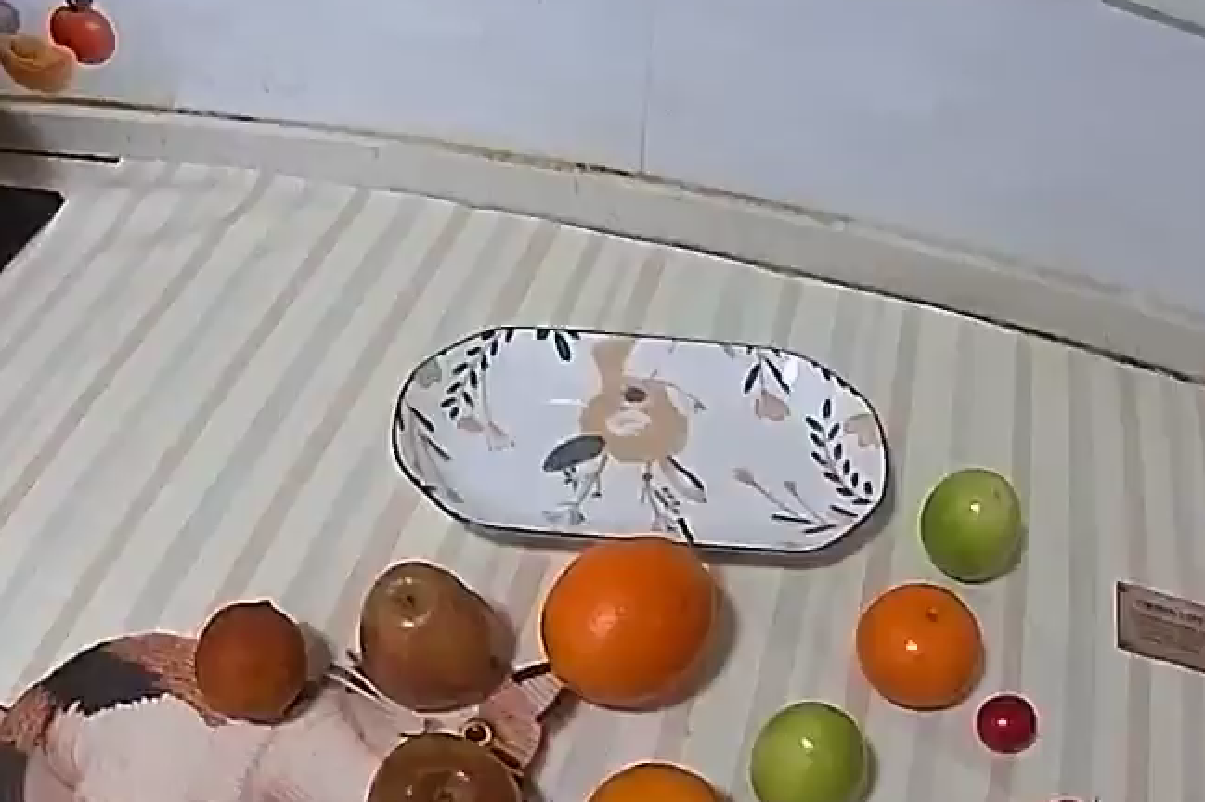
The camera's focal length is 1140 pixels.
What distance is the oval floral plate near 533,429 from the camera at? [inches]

Somewhere near 25.9in.

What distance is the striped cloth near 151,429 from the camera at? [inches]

Somewhere near 26.5in.

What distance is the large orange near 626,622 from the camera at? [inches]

Somewhere near 20.1in.

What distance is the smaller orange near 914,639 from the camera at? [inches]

Somewhere near 20.6in.

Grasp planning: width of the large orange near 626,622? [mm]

Maybe 81mm.

